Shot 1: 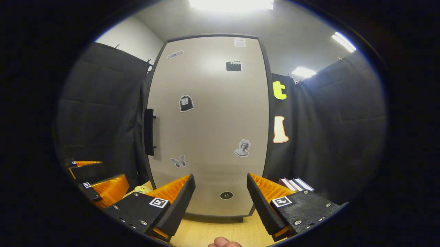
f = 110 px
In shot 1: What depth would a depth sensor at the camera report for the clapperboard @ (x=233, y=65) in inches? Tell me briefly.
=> That's 10.8 inches.
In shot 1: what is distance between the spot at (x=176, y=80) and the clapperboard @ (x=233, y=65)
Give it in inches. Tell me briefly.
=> About 7.0 inches.
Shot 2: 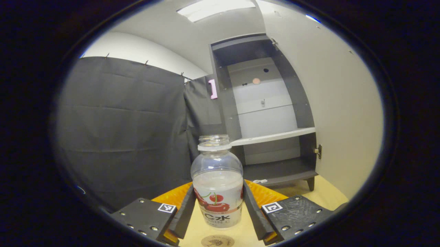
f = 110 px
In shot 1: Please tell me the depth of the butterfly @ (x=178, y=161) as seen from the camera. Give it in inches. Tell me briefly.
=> Around 11.5 inches.
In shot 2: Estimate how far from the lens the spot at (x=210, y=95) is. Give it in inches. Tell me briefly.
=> Around 50.9 inches.
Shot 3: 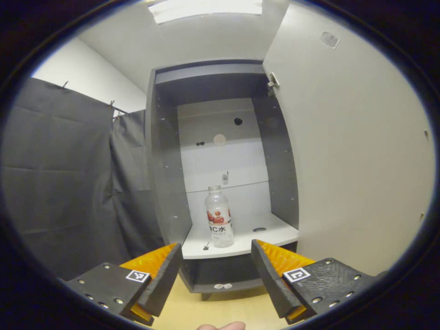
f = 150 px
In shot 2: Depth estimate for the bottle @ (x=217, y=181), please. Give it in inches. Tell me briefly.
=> Looks like 3.8 inches.
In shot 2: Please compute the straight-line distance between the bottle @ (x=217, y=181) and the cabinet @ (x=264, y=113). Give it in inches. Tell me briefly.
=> About 25.2 inches apart.
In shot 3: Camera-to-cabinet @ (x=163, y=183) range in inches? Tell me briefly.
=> It's roughly 14.4 inches from the lens.
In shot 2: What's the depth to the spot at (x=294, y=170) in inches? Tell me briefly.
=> Maybe 15.5 inches.
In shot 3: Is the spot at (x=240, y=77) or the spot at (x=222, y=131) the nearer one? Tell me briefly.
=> Closer: the spot at (x=240, y=77)
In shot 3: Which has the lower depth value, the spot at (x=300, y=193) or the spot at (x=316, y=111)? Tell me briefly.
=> The spot at (x=316, y=111) is in front.
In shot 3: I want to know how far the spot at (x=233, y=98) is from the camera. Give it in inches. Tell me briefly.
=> The camera is 25.8 inches from the spot at (x=233, y=98).
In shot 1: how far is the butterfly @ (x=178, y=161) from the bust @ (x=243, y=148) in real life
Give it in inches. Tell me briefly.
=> Just about 7.5 inches.
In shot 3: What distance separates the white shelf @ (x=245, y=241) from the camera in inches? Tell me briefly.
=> Somewhere near 15.3 inches.
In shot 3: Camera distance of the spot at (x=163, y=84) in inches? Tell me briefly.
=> It's 14.9 inches away.
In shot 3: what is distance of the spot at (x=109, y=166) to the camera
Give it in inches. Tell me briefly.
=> 35.5 inches.
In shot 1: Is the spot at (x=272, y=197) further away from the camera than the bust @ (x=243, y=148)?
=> no
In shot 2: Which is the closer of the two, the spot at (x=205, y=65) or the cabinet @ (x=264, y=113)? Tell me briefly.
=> The cabinet @ (x=264, y=113) is the nearer one.
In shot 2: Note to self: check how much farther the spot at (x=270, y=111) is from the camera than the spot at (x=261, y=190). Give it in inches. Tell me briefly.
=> By about 21.1 inches.
